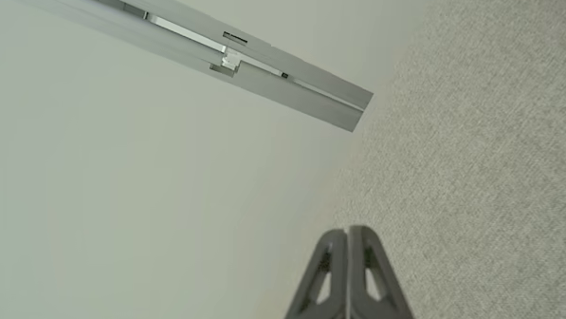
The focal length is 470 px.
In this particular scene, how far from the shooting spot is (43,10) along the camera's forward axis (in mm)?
689

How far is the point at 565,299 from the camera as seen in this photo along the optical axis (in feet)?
0.51

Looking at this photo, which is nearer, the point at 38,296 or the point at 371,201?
the point at 371,201

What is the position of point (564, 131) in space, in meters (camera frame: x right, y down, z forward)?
(0.117, -0.012, 0.184)

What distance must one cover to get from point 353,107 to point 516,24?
51.5 centimetres

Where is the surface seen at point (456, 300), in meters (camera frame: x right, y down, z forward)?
(0.081, 0.066, 0.207)

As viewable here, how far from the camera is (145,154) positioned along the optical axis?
0.80 m

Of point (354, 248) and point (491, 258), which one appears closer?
point (354, 248)

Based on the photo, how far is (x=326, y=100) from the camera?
2.463 feet

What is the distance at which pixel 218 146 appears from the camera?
79.2 cm

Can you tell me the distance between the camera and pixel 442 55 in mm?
309

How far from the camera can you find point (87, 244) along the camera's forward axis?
2.929 feet

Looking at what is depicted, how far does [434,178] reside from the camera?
0.26m

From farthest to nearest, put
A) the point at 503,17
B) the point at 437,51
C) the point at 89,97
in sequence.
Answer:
the point at 89,97 > the point at 437,51 > the point at 503,17

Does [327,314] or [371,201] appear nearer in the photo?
[327,314]

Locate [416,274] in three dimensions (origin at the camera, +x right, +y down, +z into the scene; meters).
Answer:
(0.073, 0.062, 0.243)

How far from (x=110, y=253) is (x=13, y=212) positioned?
6.90 inches

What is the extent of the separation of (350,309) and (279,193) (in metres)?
0.76

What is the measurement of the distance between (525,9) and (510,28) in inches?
0.45

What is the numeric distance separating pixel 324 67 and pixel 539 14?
50.9 centimetres

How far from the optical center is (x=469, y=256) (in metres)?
0.21

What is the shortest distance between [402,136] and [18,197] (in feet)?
2.45

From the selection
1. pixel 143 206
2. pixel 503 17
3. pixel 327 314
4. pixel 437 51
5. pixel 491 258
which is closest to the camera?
pixel 327 314
